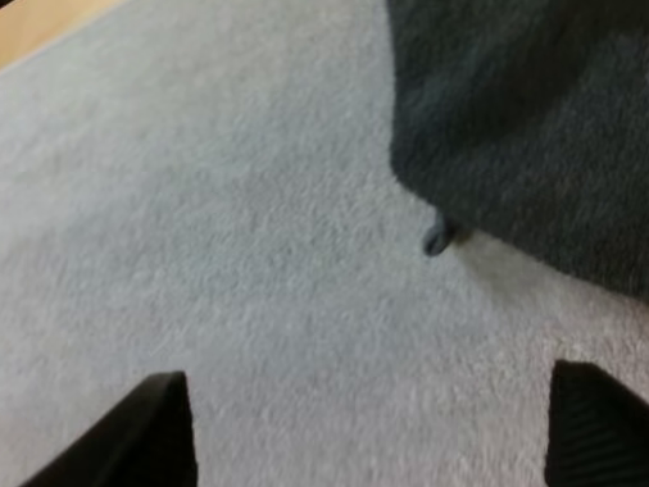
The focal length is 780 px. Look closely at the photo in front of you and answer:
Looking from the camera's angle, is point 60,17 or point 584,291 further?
point 60,17

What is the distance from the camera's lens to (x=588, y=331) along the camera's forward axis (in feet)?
0.913

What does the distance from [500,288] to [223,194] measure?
160 mm

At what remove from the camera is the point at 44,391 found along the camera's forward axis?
1.487ft

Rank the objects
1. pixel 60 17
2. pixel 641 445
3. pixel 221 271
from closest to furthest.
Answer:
pixel 641 445
pixel 221 271
pixel 60 17

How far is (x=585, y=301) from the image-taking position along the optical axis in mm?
281

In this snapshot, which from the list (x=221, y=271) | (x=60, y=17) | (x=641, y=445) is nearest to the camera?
(x=641, y=445)

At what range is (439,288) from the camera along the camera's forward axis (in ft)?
1.039

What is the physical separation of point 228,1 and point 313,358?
203mm

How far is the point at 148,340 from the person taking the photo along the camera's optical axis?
0.412 metres

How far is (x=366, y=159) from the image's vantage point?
0.351 meters

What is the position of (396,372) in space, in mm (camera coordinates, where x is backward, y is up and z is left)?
(-321, -53, -30)

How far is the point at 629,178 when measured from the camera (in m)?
0.254

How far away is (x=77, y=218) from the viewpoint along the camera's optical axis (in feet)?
1.528

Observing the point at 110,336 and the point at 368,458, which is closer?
the point at 368,458

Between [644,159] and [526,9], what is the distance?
7.3 cm

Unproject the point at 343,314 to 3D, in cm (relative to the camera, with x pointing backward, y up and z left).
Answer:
(-34.2, -3.1, -0.8)

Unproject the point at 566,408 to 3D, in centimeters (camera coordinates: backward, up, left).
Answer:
(-11.0, -2.3, -3.4)

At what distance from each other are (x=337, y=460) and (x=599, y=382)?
0.783ft

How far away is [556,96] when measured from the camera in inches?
10.69

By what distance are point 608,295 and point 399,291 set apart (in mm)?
85

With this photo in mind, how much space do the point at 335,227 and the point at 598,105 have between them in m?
0.131
